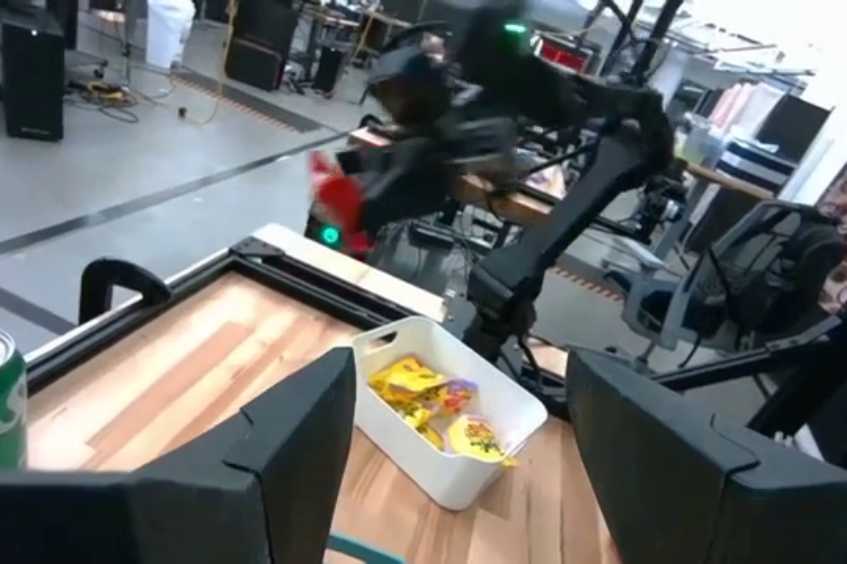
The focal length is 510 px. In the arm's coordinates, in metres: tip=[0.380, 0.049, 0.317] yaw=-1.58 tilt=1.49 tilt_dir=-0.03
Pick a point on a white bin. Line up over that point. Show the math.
White bin: at (450, 477)
Spot straight below the gripper: below the image
Error right in the image ≈ 0.108 m
Error up in the image ≈ 0.258 m
Image right, in the arm's axes = (cos(yaw), sin(yaw)) = (cos(-1.58), sin(-1.58)) = (-0.009, -1.000)
Image up, in the arm's axes = (-sin(yaw), cos(yaw)) = (1.000, -0.009)
Move = error right * image right + error up * image up = 0.108 * (-0.009, -1.000) + 0.258 * (1.000, -0.009) = (0.257, -0.110) m
Goal = tip + move = (0.380, 0.049) + (0.257, -0.110) = (0.637, -0.061) m
Distance to move = sqrt(0.257^2 + (-0.110)^2) = 0.280 m
Lined up before the move (within 0.02 m)? 0.280 >= 0.02, so no
